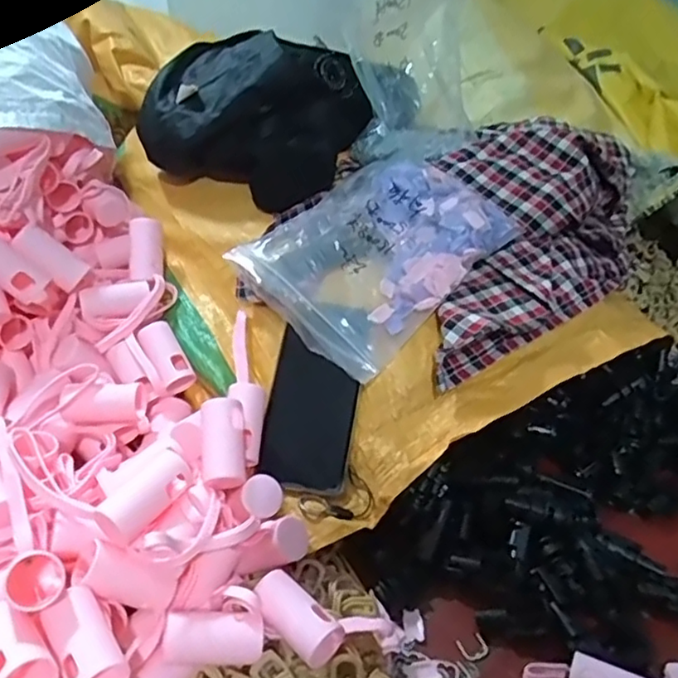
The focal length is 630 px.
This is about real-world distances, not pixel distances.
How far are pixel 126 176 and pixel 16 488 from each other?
1.466 feet

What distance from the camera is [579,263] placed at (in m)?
0.631

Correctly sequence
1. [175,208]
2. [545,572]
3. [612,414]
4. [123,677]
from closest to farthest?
[123,677] < [545,572] < [612,414] < [175,208]

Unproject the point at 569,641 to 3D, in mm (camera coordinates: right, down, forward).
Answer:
(160, 210, 432)

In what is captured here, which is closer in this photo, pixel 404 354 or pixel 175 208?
pixel 404 354

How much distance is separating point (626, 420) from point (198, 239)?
45.2 centimetres

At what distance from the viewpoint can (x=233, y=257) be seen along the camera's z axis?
1.756ft

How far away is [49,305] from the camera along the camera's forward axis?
558 mm

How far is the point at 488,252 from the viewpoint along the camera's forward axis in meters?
0.574

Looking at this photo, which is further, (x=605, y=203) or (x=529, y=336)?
(x=605, y=203)

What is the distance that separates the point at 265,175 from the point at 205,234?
0.083 meters

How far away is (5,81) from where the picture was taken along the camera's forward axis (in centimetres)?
52.2

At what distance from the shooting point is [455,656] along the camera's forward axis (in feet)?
1.449

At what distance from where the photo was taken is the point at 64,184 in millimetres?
588

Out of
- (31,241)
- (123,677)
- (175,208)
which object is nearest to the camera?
(123,677)

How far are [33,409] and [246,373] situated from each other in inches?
6.74

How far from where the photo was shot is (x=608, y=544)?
19.48 inches

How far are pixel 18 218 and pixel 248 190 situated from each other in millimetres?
214

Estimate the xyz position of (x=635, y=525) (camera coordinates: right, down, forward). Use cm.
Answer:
(25.4, 16.0, 53.6)

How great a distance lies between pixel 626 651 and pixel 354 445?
0.243 metres

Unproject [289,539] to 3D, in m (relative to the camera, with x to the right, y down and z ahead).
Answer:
(-0.035, 0.143, 0.446)

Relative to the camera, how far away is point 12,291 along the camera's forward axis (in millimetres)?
522

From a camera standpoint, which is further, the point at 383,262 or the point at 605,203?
the point at 605,203
